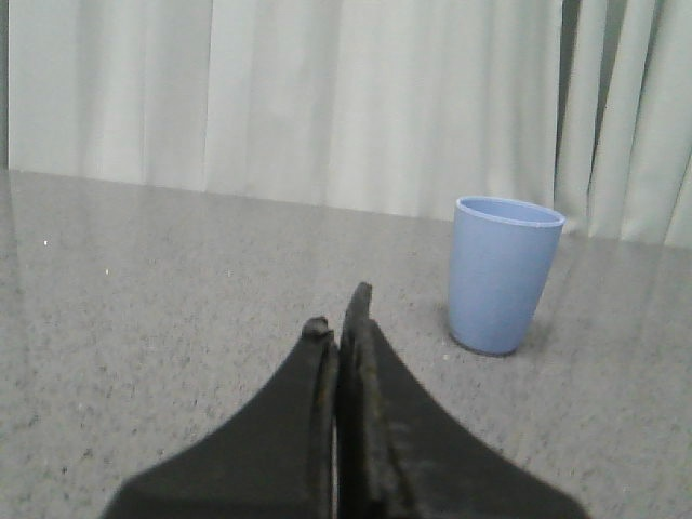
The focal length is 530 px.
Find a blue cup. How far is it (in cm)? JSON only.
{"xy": [505, 238], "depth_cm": 36.6}
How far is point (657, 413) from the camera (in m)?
0.351
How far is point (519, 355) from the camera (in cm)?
41.0
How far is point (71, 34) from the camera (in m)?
0.731
